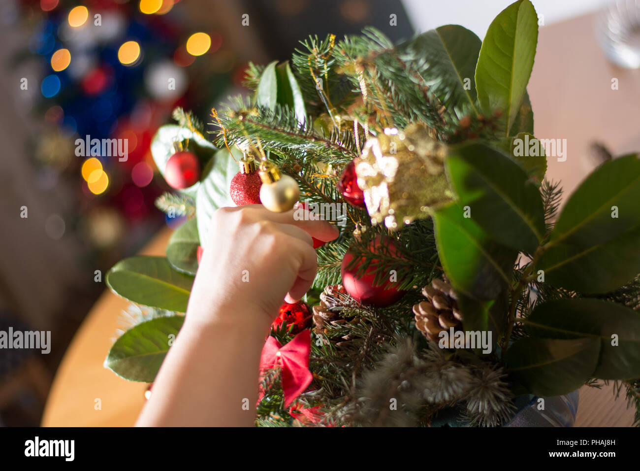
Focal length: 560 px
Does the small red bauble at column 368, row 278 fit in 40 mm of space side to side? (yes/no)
No
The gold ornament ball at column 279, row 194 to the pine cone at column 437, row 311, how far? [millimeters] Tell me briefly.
About 149 mm.
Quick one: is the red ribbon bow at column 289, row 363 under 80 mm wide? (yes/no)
Yes
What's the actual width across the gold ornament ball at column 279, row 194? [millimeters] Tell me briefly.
29 mm
